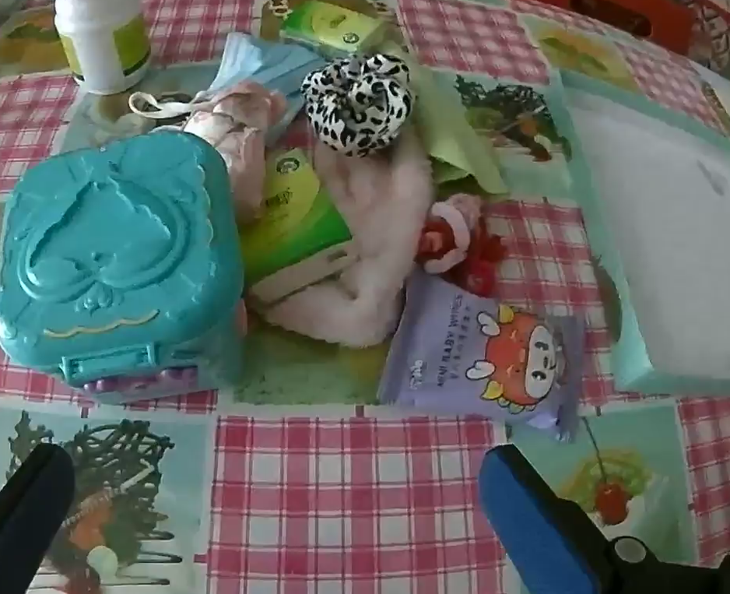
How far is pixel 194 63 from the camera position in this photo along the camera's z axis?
0.292 m

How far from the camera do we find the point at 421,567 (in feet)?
0.549

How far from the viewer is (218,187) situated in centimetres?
14.1

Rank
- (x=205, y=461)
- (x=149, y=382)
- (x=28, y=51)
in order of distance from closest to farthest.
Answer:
1. (x=149, y=382)
2. (x=205, y=461)
3. (x=28, y=51)

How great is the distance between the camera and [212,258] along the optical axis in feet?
0.414

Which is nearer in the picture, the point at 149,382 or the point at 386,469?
the point at 149,382

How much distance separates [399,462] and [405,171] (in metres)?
0.127

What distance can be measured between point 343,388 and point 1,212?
0.216 meters

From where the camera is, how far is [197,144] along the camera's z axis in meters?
0.144

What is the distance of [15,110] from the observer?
0.824ft

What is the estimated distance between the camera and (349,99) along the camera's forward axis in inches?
8.28

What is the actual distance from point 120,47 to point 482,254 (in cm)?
24.3

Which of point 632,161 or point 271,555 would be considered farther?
point 632,161

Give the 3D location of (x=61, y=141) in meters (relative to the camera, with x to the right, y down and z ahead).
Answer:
(-0.184, -0.101, 0.243)

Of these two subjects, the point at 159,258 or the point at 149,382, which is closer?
the point at 159,258

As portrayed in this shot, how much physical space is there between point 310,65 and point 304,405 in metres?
0.207

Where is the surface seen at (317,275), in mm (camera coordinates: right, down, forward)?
(-19, -9, 190)

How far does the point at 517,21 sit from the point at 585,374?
0.337 metres

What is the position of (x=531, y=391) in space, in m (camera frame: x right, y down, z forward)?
(0.073, 0.039, 0.195)

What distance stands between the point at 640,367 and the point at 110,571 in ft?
0.811

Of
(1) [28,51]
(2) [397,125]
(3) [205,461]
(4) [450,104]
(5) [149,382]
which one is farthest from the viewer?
(1) [28,51]

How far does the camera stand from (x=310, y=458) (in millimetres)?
185

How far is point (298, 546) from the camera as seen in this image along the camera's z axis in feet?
0.542
